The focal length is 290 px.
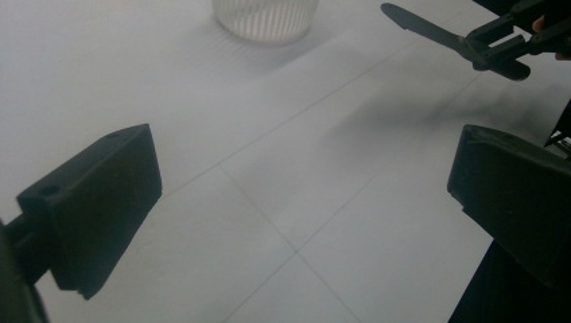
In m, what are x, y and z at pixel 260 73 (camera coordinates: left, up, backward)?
(0.026, 0.092, -0.304)

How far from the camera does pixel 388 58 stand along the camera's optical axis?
36.6 cm

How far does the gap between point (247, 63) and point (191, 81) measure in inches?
2.46

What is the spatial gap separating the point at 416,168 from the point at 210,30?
0.263 metres

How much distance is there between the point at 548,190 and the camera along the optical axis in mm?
61

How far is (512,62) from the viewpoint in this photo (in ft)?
0.943

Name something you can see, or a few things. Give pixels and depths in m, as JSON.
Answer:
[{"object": "basket", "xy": [265, 15], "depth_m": 0.296}, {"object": "knife", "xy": [431, 30], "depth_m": 0.255}]

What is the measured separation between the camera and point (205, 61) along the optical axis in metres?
0.297

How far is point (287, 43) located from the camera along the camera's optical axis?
33.9cm

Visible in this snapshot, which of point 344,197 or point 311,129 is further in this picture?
point 311,129

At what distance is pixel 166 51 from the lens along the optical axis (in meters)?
0.292

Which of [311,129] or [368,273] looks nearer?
[368,273]

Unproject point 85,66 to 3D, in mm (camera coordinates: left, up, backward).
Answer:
(180, 86, -261)

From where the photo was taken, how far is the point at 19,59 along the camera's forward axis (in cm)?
25.0

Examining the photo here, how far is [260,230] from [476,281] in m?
0.176

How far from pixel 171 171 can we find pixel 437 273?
0.220m

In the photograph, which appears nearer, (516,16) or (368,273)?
(368,273)

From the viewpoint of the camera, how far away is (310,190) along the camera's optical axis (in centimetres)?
24.3
